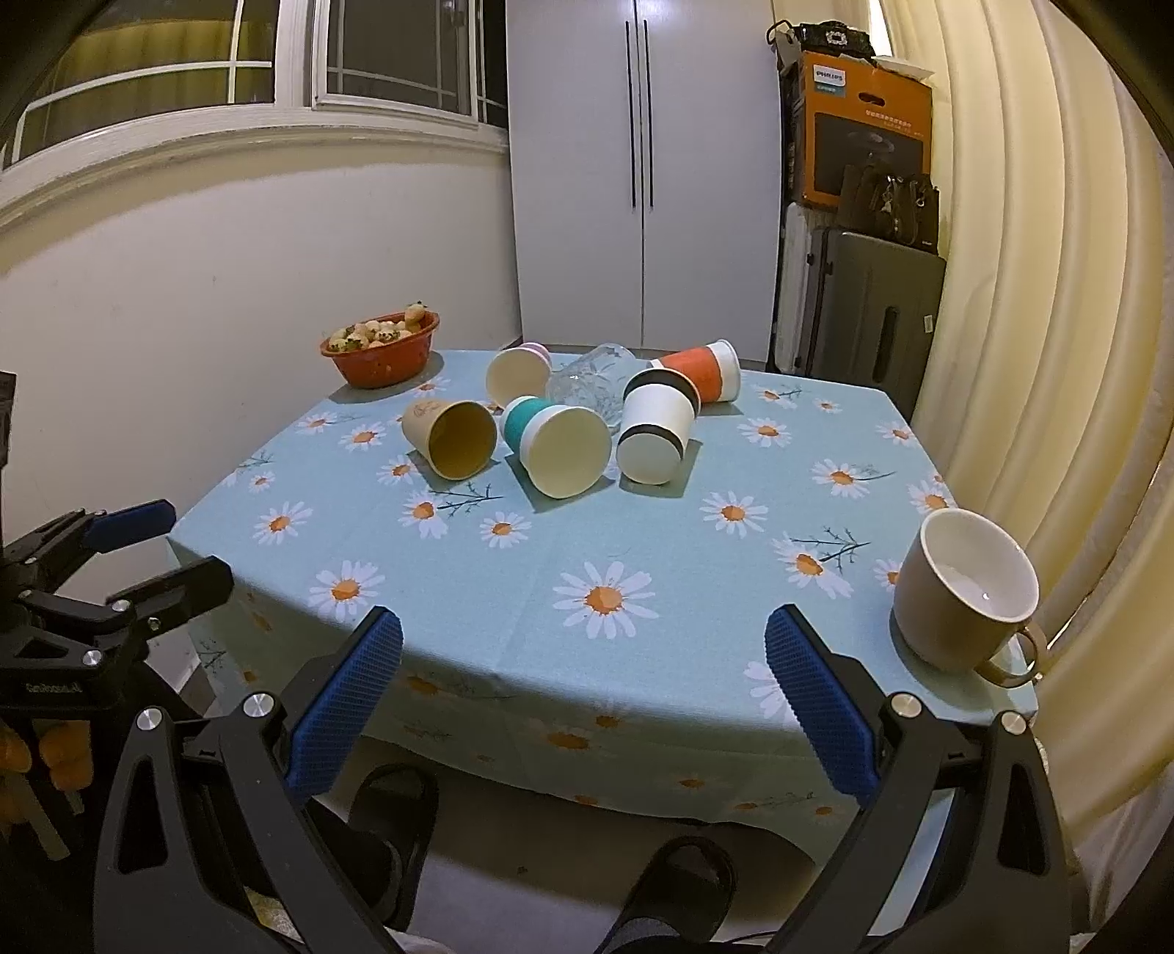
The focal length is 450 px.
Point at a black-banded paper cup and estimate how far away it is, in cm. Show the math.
Pixel: (662, 402)
Edge pixels: (621, 421), (690, 430)
Size in the image = sqrt((690 - 621)**2 + (430 - 421)**2) = 70 px
Actual size ~ 5.8 cm
Distance from the camera = focal length * actual size / size in the image = 450 * 5.8 / 70 = 37.3 cm
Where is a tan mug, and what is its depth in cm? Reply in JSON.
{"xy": [947, 621], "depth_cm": 18.0}
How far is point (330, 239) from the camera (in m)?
0.77
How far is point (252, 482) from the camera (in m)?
0.41
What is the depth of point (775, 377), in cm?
55.6
